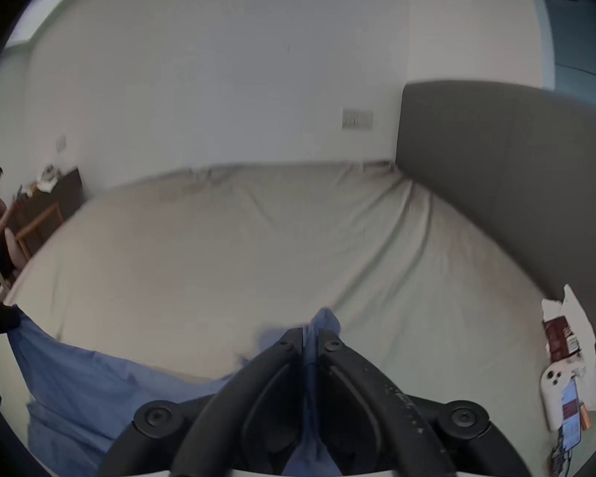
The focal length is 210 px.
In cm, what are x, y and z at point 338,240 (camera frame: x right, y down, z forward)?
(9.8, 0.5, 50.5)

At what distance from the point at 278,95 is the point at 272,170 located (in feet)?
1.33

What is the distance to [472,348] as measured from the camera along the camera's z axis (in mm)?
236

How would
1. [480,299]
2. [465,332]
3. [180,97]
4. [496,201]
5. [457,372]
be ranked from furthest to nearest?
[180,97], [496,201], [480,299], [465,332], [457,372]

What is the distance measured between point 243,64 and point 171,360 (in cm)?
120.1

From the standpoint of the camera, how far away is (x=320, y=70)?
0.85 meters

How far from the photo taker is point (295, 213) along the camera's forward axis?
2.065 ft

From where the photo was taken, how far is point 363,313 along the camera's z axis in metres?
0.33

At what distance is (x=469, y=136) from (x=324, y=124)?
72.8cm

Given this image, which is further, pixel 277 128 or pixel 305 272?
pixel 277 128

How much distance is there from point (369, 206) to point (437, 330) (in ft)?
1.49

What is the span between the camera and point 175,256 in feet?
1.54

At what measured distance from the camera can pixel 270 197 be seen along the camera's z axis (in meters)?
0.73

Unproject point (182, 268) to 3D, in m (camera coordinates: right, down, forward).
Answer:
(-0.264, 0.066, 0.435)

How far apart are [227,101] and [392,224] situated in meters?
0.99

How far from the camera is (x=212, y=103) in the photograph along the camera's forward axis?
904 millimetres

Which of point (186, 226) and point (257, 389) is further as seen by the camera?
point (186, 226)

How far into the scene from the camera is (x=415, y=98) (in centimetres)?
75.3

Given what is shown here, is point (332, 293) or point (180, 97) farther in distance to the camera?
point (180, 97)

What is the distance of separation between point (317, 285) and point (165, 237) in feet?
1.52

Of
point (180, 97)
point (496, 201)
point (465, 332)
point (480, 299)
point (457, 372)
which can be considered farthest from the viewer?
point (180, 97)

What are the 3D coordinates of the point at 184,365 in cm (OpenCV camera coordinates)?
(-17.6, 19.1, 25.2)

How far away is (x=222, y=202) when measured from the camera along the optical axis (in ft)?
2.35
